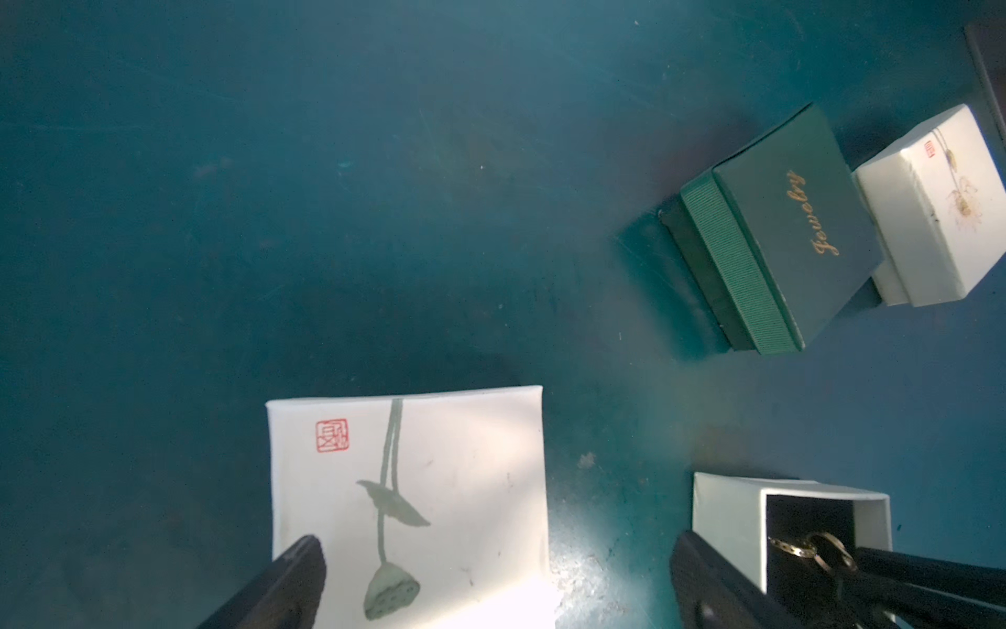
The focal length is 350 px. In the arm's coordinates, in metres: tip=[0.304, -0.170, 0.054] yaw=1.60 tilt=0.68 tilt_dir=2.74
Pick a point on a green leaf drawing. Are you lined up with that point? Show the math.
Green leaf drawing: pixel (389, 501)
Where the gripper would land if it went straight down: (479, 507)
Error right in the image ≈ -0.028 m
Error up in the image ≈ 0.004 m
Image right, in the arm's axes = (cos(yaw), sin(yaw)) = (cos(1.60), sin(1.60)) = (-0.029, 1.000)
Image up, in the arm's axes = (-sin(yaw), cos(yaw)) = (-1.000, -0.029)
Move = error right × image right + error up × image up = -0.028 × (-0.029, 1.000) + 0.004 × (-1.000, -0.029) = (-0.003, -0.028) m
New position = tip + move = (0.304, -0.170) + (-0.003, -0.028) = (0.301, -0.198) m
Length of the move = √((-0.003)² + (-0.028)²) = 0.028 m
Lined up (within 0.02 m)? 0.028 ≥ 0.02, so no
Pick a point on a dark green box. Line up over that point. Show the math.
Dark green box: pixel (770, 226)
Where the gripper would land if it went straight down: (479, 507)
Error right in the image ≈ 0.123 m
Error up in the image ≈ 0.099 m
Image right, in the arm's axes = (cos(yaw), sin(yaw)) = (cos(1.60), sin(1.60)) = (-0.029, 1.000)
Image up, in the arm's axes = (-sin(yaw), cos(yaw)) = (-1.000, -0.029)
Move = error right × image right + error up × image up = 0.123 × (-0.029, 1.000) + 0.099 × (-1.000, -0.029) = (-0.103, 0.120) m
New position = tip + move = (0.304, -0.170) + (-0.103, 0.120) = (0.201, -0.050) m
Length of the move = √((-0.103)² + 0.120²) = 0.158 m
Lined up before moving (within 0.02 m)? 0.158 ≥ 0.02, so no
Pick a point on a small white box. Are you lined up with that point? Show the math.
Small white box: pixel (728, 499)
Where the gripper would land if it went straight down: (479, 507)
Error right in the image ≈ 0.117 m
Error up in the image ≈ -0.010 m, after correcting for the viewing angle (in raw pixels, the point is above the landing spot)
Image right, in the arm's axes = (cos(yaw), sin(yaw)) = (cos(1.60), sin(1.60)) = (-0.029, 1.000)
Image up, in the arm's axes = (-sin(yaw), cos(yaw)) = (-1.000, -0.029)
Move = error right × image right + error up × image up = 0.117 × (-0.029, 1.000) + (-0.010) × (-1.000, -0.029) = (0.007, 0.117) m
New position = tip + move = (0.304, -0.170) + (0.007, 0.117) = (0.311, -0.053) m
Length of the move = √(0.007² + 0.117²) = 0.117 m
Lined up (within 0.02 m)? 0.117 ≥ 0.02, so no
